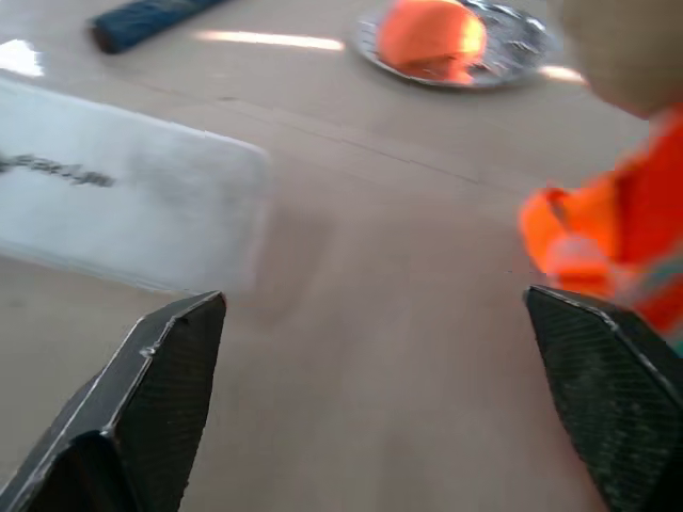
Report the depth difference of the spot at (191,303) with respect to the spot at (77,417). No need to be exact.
0.03 m.
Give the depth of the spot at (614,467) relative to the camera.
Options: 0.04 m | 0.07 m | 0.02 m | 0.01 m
0.07 m
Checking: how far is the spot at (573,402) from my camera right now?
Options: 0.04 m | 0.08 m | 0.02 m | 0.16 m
0.08 m
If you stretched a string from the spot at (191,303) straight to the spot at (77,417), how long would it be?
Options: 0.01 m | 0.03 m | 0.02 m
0.03 m
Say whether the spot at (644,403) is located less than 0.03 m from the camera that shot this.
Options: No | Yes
No
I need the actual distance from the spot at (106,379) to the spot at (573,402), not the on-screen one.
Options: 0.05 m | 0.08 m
0.08 m
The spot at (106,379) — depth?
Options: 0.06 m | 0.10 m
0.06 m
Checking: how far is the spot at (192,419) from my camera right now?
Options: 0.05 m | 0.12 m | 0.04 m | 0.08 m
0.08 m
